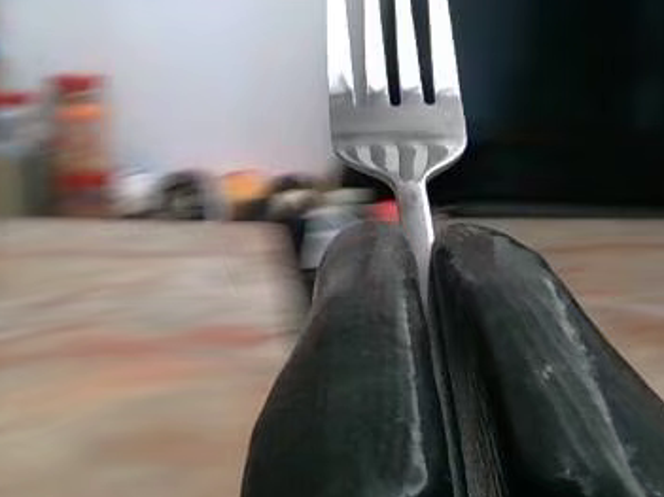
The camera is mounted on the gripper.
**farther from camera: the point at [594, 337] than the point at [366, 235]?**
no

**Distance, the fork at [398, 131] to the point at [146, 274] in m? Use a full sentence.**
Between the fork at [398, 131] and the point at [146, 274], the distance is 0.697 meters.

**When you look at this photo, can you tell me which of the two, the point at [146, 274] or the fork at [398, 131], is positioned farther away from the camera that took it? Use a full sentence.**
Out of the point at [146, 274] and the fork at [398, 131], the one further from the camera is the point at [146, 274].

